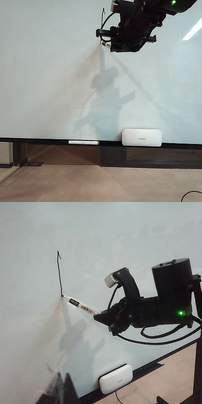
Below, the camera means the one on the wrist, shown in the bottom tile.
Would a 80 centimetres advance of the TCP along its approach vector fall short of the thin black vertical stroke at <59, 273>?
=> No.
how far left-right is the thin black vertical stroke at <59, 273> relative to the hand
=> 4.9 centimetres left.
